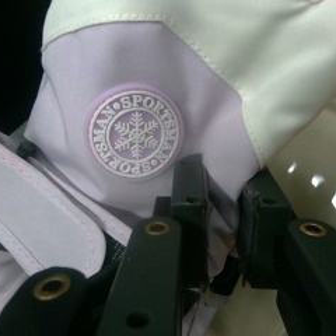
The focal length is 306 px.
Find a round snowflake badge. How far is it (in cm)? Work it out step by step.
Position in the image: (132, 133)
Edge pixels: (89, 133), (181, 133)
Size in the image = 181 - 89 = 92 px
Real size: about 2.7 cm
Depth = focal length * real size / size in the image = 306 * 2.7 / 92 = 9.0 cm
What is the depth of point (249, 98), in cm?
8.8
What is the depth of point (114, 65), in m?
0.084
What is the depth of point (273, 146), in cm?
9.1
